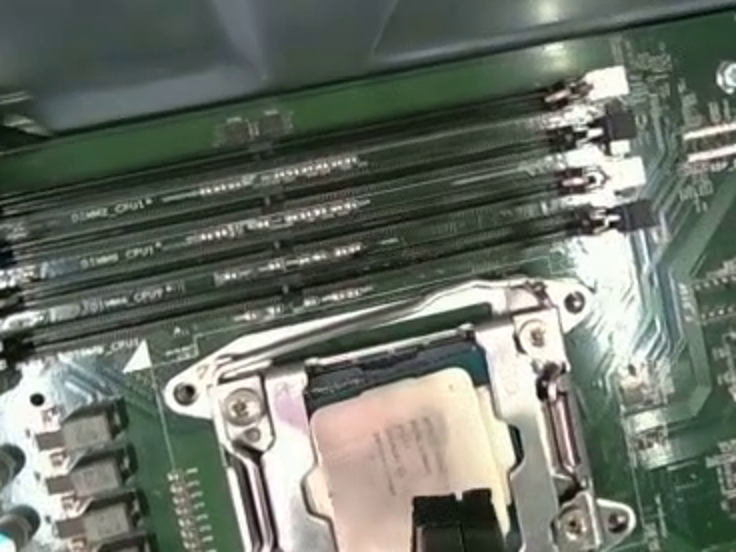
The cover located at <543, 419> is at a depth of 19 cm.
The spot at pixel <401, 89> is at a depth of 18 cm.
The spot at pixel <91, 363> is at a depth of 18 cm.
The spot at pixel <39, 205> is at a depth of 18 cm.
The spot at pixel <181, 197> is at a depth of 18 cm.
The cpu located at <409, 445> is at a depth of 18 cm.
